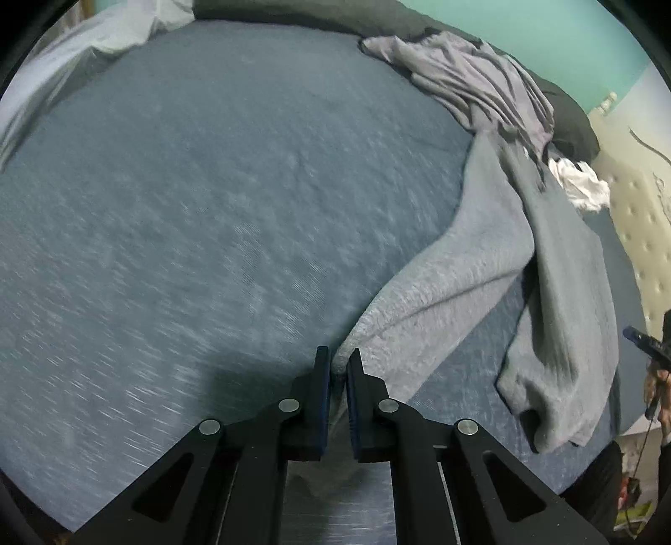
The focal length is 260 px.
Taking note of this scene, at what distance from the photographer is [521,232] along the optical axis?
0.269 meters

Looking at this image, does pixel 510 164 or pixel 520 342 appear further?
pixel 510 164

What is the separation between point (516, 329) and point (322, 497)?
0.926ft

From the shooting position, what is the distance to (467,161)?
13.38 inches

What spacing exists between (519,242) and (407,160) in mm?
176

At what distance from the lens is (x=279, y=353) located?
0.172 metres

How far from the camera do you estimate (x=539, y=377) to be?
0.204m

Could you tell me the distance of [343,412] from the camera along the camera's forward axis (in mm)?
134

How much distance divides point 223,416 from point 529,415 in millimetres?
319

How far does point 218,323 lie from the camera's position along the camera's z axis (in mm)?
167

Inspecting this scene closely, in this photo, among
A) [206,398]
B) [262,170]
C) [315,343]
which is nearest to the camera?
[206,398]

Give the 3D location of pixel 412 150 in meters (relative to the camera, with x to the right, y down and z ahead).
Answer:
(0.105, -0.187, 0.313)

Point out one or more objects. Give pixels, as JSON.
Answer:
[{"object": "padded headboard", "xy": [642, 235]}]

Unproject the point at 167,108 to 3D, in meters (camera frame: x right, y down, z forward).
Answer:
(-0.230, -0.241, 0.233)

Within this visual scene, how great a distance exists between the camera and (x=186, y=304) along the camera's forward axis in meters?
0.164

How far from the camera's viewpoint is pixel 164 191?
0.621 feet

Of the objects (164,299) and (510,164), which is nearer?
(164,299)

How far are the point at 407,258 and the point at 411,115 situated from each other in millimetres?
306
